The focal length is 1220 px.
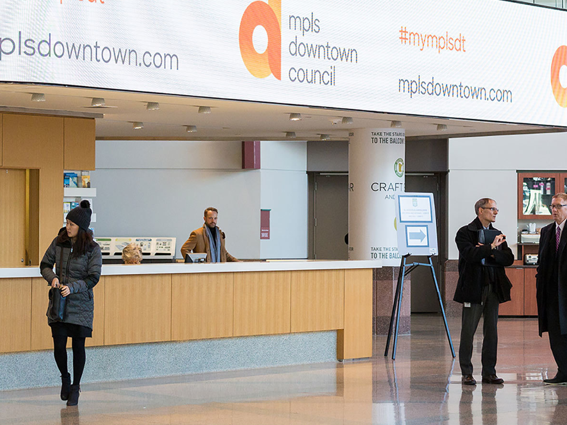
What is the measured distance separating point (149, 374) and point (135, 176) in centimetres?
1025

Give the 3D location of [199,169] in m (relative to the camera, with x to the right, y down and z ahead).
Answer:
(-1.47, -0.76, 21.77)

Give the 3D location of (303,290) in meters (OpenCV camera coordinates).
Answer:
(0.22, 0.84, 13.19)

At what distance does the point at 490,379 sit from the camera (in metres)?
11.2

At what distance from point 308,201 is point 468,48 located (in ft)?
27.3

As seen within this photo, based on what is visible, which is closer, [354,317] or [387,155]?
[354,317]

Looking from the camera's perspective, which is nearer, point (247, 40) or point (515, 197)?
point (247, 40)

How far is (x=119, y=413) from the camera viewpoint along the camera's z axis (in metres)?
9.61

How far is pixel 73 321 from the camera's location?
32.9 ft

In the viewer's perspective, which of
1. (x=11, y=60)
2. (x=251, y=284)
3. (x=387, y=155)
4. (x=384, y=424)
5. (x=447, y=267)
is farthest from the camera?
(x=447, y=267)

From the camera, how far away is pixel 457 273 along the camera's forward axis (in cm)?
2180

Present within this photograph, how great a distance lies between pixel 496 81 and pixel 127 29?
5292mm

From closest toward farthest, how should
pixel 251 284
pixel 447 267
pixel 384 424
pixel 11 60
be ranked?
pixel 384 424 → pixel 11 60 → pixel 251 284 → pixel 447 267

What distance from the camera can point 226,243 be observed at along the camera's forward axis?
2064 centimetres

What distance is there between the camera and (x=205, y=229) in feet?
49.9

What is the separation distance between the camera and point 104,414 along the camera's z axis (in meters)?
9.57

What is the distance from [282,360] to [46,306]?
2.76 meters

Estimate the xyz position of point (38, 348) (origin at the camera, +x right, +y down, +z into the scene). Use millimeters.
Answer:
(-2196, 1224, 11266)

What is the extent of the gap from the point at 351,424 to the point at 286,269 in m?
4.12

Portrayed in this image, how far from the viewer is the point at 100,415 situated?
9504mm

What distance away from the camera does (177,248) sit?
2175 centimetres

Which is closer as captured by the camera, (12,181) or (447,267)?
(12,181)

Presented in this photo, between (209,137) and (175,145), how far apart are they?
351 centimetres
